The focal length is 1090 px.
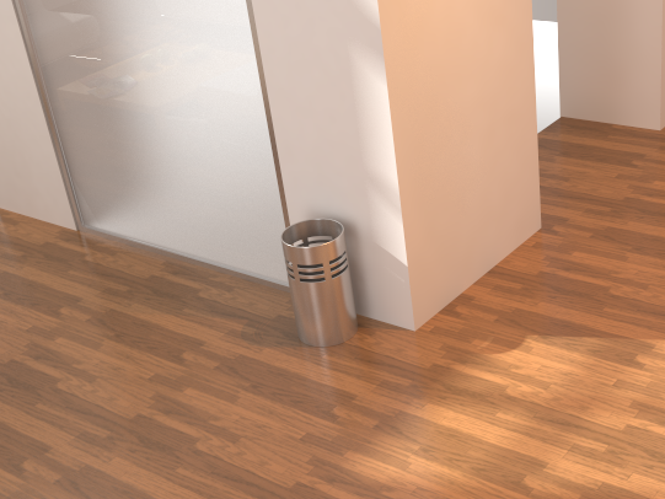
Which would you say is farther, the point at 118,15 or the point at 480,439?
the point at 118,15

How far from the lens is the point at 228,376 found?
13.9 ft

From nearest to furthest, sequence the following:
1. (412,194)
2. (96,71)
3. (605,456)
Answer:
(605,456), (412,194), (96,71)

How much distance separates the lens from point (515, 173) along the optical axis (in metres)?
4.72

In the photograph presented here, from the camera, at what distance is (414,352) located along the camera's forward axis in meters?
4.22

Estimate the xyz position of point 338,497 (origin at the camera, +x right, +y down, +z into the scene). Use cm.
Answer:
(2, 81, 351)

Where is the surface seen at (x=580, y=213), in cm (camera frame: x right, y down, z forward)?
(116, -17, 508)

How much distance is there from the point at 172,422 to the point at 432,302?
115 centimetres

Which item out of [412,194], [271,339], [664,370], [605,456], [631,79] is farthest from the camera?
[631,79]

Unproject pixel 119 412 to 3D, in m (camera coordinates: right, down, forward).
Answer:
(-0.80, 0.62, 4.12)

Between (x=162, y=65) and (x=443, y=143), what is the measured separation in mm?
1273

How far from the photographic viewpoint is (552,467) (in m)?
3.49

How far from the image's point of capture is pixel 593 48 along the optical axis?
587cm

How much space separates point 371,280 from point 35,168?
7.14ft

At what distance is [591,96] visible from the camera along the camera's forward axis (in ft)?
19.7

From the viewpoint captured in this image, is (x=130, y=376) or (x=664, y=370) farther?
(x=130, y=376)

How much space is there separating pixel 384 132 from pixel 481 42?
24.7 inches

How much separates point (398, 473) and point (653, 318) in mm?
1291

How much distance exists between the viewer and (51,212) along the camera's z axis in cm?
575

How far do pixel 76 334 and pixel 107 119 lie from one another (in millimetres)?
1044

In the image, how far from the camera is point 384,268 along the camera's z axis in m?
4.31

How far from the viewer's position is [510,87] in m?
4.54
